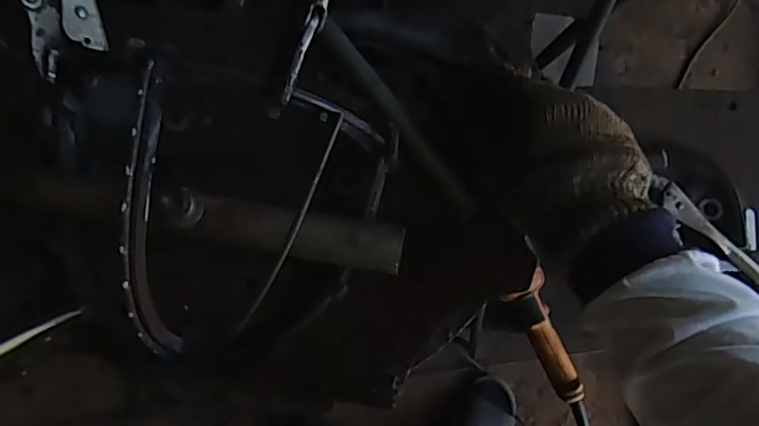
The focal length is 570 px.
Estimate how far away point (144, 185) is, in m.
0.336
